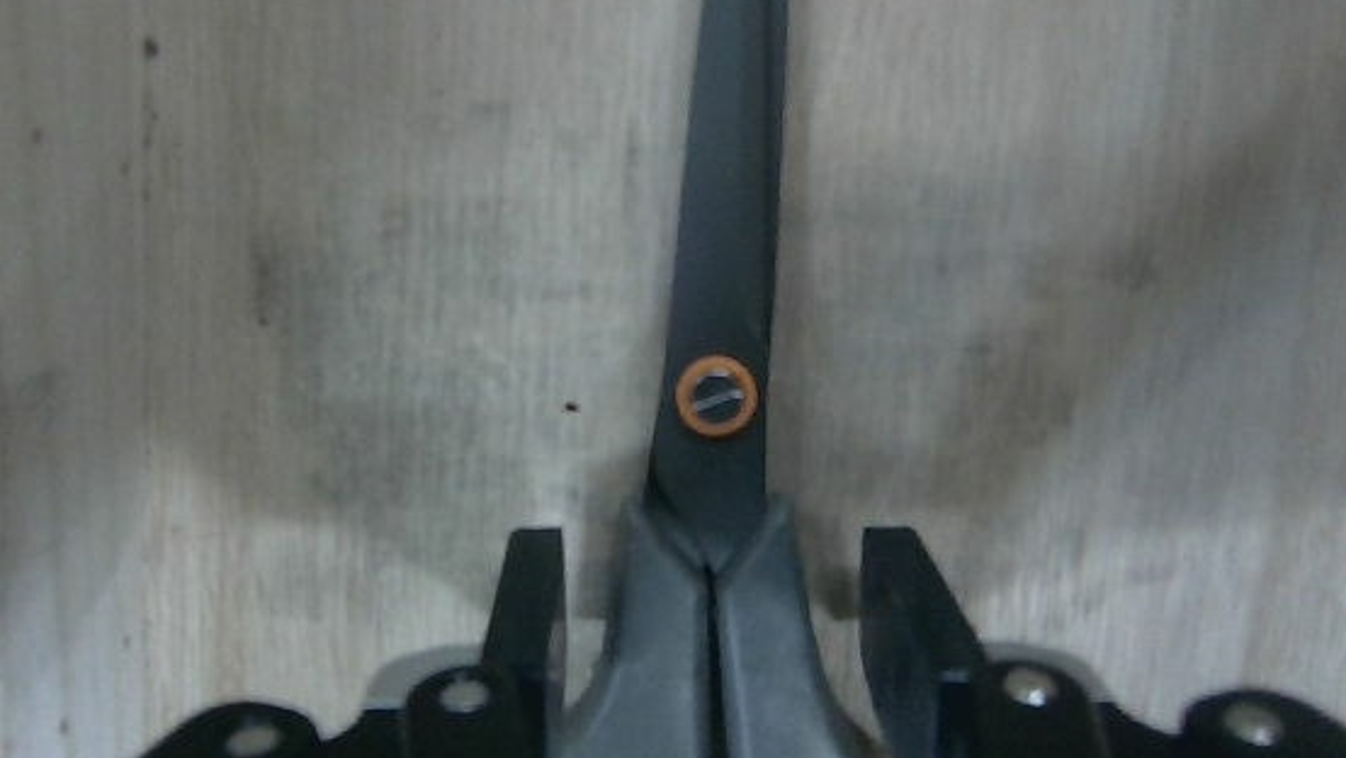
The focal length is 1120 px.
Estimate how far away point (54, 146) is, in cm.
12.6
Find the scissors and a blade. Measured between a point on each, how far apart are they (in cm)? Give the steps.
Scissors: at (708, 734), depth ≈ 13.8 cm
Blade: at (708, 477), depth ≈ 14.6 cm
Gap in the image plane ≈ 3.0 cm
Depth gap = 14.6 - 13.8 = 0.8 cm
Straight-line distance = √(gap in the image plane² + depth gap²) = √(3.0² + 0.8²) = 3.1 cm
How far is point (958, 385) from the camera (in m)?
0.154
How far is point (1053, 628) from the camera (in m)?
0.158
